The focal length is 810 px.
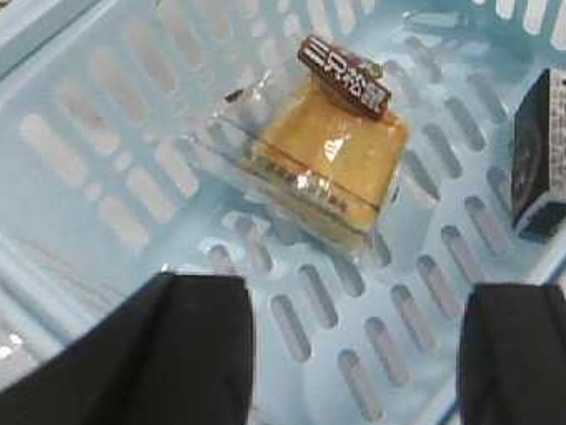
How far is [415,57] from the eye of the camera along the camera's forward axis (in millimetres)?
490

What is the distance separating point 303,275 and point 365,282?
3.4 cm

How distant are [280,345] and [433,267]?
91mm

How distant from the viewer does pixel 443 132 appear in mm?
467

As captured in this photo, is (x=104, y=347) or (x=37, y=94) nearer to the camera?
(x=104, y=347)

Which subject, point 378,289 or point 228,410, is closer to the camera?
point 228,410

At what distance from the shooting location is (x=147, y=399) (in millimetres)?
91

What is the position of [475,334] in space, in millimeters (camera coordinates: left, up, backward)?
(-25, -16, -105)

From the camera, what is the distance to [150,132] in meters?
0.399

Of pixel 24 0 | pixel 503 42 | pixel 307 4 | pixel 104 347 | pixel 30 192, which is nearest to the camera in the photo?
pixel 104 347

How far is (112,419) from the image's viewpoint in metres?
0.086

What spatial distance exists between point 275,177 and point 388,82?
125 millimetres

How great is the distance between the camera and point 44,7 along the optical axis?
31.5cm

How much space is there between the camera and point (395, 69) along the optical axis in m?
0.489

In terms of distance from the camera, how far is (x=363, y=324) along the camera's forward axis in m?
0.432

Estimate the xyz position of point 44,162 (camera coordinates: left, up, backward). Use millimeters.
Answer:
(99, 21, -354)

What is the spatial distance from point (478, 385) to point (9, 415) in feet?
0.175

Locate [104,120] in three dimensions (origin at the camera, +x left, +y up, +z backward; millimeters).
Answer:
(79, 41, -370)

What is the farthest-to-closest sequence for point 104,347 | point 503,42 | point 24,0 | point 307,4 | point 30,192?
point 503,42 → point 307,4 → point 30,192 → point 24,0 → point 104,347

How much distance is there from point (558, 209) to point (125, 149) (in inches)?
8.34

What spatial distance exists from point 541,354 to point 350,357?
33.6 cm

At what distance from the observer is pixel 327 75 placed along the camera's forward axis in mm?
408

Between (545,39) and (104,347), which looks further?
(545,39)
